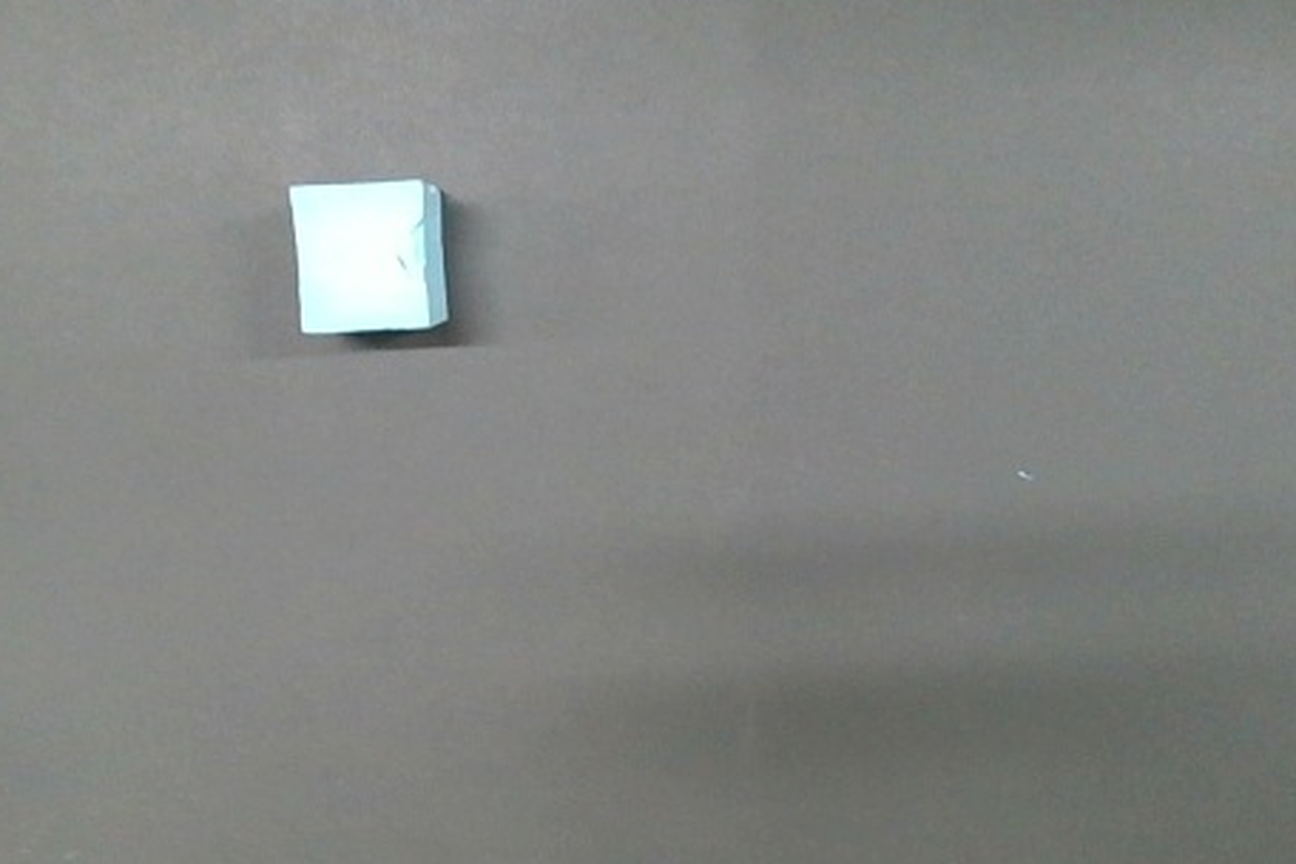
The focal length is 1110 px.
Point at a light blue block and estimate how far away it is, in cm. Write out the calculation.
Position in the image: (368, 237)
Edge pixels: (365, 181), (373, 332)
Span in the image = sqrt((373 - 365)^2 + (332 - 181)^2) = 151 px
True span: about 6.3 cm
Distance from the camera = focal length * true span / span in the image = 1110 * 6.3 / 151 = 46.3 cm
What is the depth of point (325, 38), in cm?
50.5
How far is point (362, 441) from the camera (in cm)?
55.0
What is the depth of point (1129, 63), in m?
0.497
